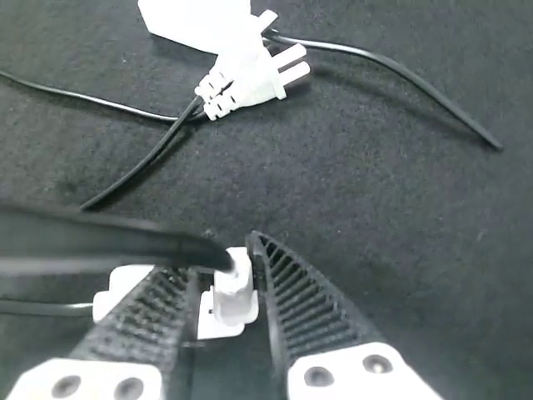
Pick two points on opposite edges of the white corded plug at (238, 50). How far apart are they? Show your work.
True size: about 4.4 cm
Endpoints: (214, 97), (256, 17)
Size in the image = sqrt((256 - 214)^2 + (97 - 17)^2) = 90 px
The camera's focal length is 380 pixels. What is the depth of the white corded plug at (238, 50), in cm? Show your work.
Distance from the camera = focal length * true size / size in the image = 380 * 4.4 / 90 = 18.6 cm
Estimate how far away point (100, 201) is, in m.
0.172
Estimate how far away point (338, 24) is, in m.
0.196
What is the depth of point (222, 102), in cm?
17.6
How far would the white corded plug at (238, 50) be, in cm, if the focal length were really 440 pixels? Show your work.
Distance from the camera = focal length * true size / size in the image = 440 * 4.4 / 90 = 21.5 cm
